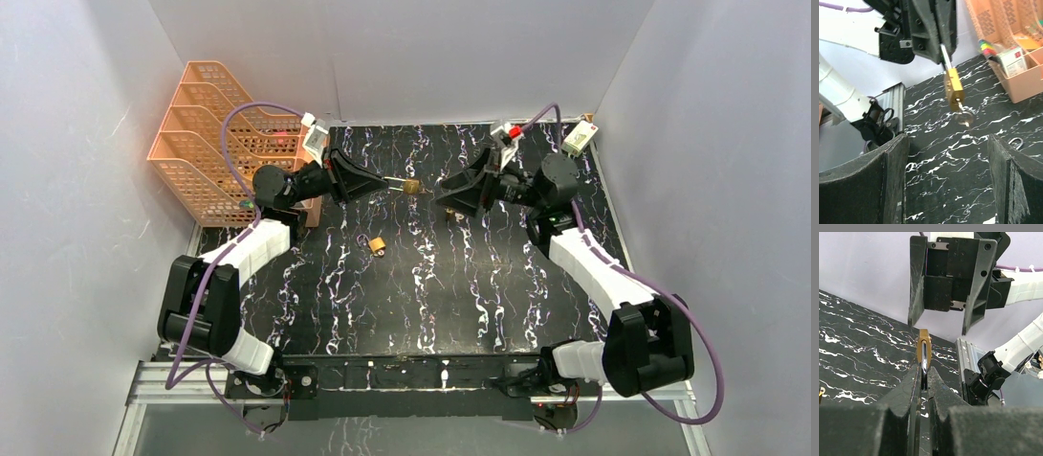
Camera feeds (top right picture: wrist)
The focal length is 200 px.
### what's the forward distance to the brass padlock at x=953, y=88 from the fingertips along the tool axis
3.9 cm

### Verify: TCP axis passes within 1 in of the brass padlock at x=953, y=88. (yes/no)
yes

